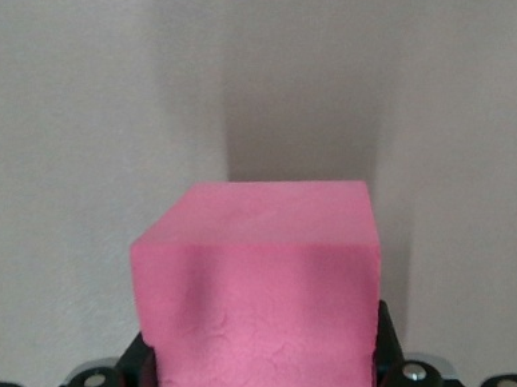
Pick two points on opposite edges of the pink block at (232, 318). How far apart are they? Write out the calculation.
Real size ≈ 5.6 cm
Edges: (139, 318), (376, 318)
Size in the image = 376 - 139 = 237 px
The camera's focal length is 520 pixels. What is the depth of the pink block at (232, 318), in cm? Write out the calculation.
Depth = focal length * real size / size in the image = 520 * 5.6 / 237 = 12.3 cm
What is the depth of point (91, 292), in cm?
22.0
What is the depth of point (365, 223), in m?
0.13
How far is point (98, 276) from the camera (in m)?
0.22
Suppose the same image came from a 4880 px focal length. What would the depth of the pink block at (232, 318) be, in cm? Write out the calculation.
Depth = focal length * real size / size in the image = 4880 * 5.6 / 237 = 115.3 cm
